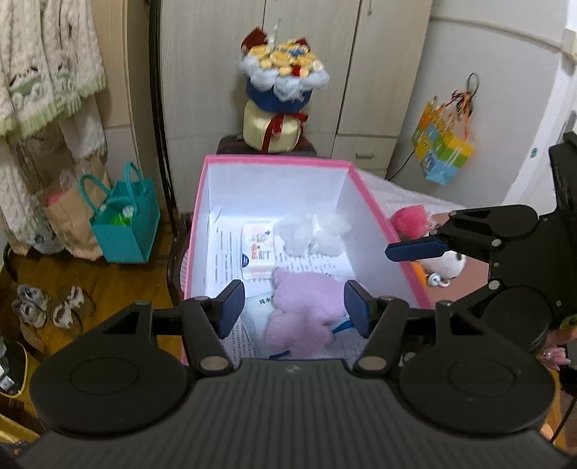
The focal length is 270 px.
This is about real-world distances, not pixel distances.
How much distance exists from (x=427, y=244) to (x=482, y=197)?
2.543ft

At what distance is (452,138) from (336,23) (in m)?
0.582

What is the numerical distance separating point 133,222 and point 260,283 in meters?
0.672

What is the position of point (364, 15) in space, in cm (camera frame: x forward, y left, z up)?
(77.0, -27.6, 78.4)

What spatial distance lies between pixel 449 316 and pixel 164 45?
1.001 metres

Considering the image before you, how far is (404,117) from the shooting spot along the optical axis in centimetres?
113.4

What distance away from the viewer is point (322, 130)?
1091 mm

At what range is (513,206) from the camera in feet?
0.521

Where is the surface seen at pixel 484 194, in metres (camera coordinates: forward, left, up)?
(0.734, -0.652, 0.094)

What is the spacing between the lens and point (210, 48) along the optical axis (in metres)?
0.747

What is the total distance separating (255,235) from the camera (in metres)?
0.363

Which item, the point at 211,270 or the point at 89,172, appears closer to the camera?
the point at 211,270

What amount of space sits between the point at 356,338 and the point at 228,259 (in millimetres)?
193

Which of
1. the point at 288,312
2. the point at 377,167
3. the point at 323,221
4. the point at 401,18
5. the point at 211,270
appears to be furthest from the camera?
the point at 377,167

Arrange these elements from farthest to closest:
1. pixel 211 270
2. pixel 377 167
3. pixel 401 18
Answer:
1. pixel 377 167
2. pixel 401 18
3. pixel 211 270

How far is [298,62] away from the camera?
0.657 meters

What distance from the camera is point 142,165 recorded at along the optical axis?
1086 millimetres

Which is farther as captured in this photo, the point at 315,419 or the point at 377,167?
the point at 377,167

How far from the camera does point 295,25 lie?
0.760 meters

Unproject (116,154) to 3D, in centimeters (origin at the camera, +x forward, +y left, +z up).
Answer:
(100.0, 78.7, 30.8)

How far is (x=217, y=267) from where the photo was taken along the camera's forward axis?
0.339 meters

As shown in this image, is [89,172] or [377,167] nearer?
[89,172]

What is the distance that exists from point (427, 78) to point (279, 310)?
118.3 cm
